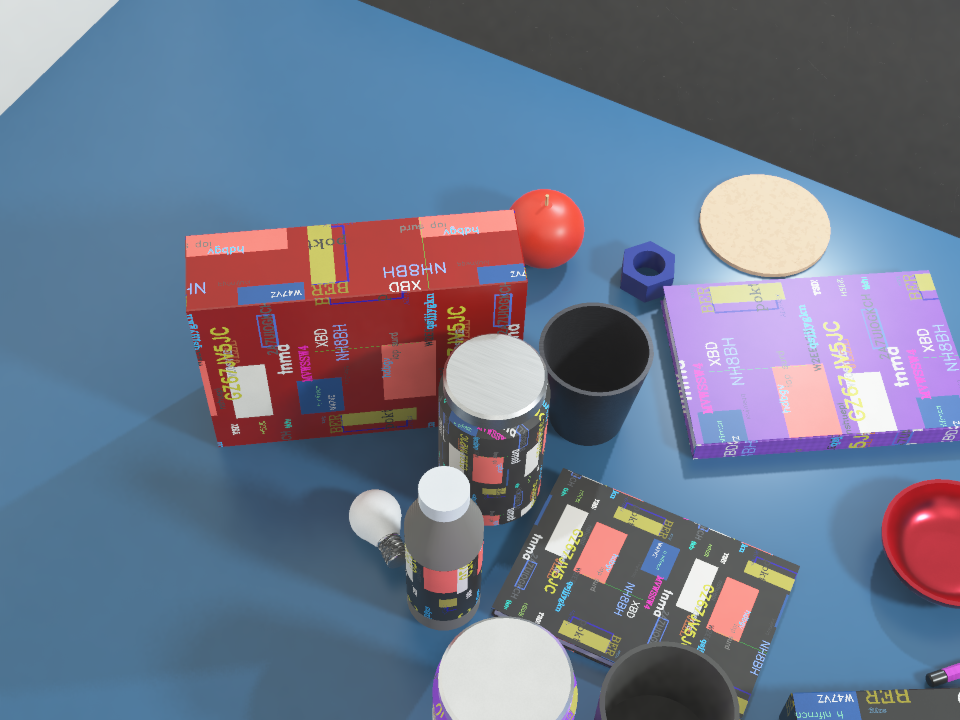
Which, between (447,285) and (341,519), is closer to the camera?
(447,285)

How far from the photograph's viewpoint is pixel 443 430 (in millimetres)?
911

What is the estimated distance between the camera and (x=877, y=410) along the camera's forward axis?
1019 millimetres

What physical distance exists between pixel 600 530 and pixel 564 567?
0.123 feet

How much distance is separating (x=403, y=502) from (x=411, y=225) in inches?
7.71

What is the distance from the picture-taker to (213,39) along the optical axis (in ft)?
4.084

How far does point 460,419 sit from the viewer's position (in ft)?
2.908

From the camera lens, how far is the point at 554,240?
1068 mm

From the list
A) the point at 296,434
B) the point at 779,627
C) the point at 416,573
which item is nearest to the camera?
the point at 416,573

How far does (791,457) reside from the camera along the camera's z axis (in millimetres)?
1017

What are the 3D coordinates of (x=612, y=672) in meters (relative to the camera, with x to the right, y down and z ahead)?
(0.077, 0.181, 0.837)

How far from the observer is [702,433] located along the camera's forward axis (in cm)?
100.4

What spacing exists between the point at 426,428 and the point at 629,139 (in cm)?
32.6

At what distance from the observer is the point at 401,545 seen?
943mm

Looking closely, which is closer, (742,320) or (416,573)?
(416,573)

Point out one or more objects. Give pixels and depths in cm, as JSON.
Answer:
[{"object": "box", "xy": [345, 320], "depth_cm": 90.7}, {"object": "coaster", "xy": [764, 225], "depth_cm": 113.3}]

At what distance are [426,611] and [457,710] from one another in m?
0.147

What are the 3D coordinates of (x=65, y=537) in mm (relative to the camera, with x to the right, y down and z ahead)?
(-278, 119, 967)
